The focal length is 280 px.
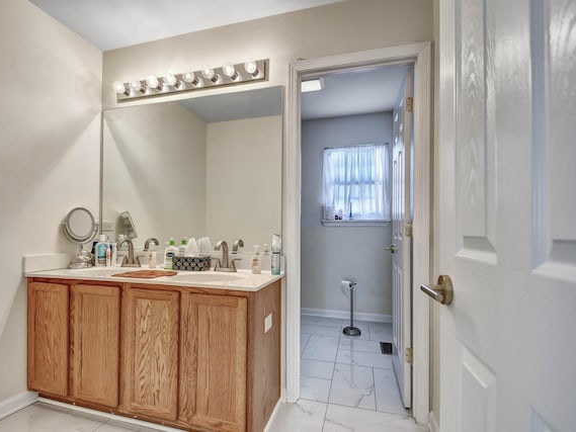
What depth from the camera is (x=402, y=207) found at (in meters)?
2.07

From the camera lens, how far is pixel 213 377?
144 centimetres

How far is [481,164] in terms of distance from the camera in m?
0.56

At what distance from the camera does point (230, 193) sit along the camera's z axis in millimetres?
2122

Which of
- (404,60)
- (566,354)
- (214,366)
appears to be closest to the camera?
(566,354)

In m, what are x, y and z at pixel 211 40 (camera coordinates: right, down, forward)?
(-0.59, -1.34, 2.12)

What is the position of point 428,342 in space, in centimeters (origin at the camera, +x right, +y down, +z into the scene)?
(84, 76, 172)

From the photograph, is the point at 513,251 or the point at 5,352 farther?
the point at 5,352

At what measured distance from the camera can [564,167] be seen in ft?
1.16

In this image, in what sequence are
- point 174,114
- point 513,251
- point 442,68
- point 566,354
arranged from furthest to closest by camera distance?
point 174,114 > point 442,68 > point 513,251 > point 566,354

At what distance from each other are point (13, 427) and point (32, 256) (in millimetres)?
989

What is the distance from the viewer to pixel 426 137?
5.70ft

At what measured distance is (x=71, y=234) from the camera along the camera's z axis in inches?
80.7

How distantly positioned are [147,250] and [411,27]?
8.03 feet

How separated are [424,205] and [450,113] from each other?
1152 millimetres

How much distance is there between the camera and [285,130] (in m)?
1.94

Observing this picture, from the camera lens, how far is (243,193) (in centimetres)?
208

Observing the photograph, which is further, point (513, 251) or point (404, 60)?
point (404, 60)

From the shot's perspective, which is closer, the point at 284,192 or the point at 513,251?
the point at 513,251

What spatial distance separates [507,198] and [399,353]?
203 centimetres

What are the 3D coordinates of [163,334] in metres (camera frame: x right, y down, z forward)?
(-0.69, 0.65, 1.52)

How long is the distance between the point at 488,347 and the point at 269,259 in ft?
5.08

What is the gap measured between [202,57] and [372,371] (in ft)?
9.25
